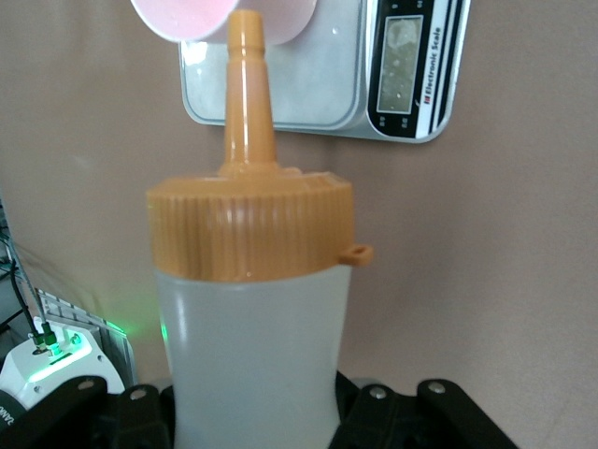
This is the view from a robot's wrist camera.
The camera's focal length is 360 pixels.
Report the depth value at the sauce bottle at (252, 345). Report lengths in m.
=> 0.102
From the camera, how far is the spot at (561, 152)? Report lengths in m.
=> 0.209
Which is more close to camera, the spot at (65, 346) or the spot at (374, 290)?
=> spot at (374, 290)
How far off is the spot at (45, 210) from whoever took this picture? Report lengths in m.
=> 0.510
